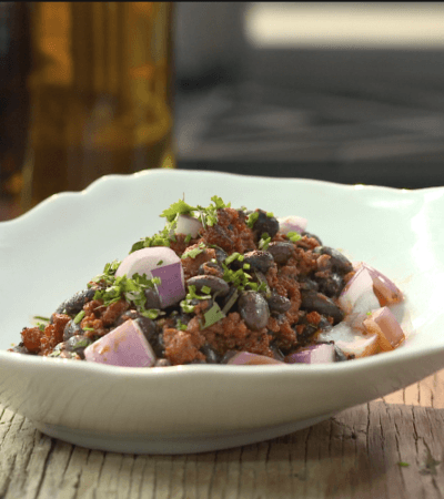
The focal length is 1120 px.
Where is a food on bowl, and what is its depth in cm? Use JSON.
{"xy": [223, 299], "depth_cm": 34.0}
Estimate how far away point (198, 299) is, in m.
0.33
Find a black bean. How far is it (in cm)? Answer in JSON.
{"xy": [321, 305], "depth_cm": 37.2}
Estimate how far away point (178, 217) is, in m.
0.37
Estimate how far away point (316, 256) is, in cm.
39.0
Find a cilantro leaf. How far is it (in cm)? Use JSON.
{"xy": [178, 210], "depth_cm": 37.4}
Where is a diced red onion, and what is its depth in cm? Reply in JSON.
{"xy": [122, 347], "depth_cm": 32.4}
